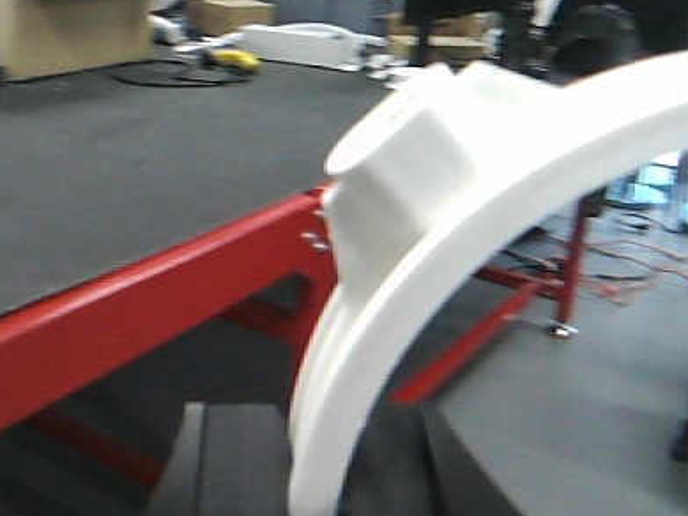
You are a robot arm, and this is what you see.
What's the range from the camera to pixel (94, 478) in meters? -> 2.18 m
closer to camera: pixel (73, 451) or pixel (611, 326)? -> pixel (73, 451)
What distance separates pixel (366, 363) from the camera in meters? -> 0.10 m
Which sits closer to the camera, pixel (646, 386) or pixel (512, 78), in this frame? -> pixel (512, 78)
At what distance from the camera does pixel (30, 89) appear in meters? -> 1.25 m
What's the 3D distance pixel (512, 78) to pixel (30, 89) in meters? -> 1.25 m
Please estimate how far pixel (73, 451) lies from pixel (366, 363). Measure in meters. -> 2.34 m
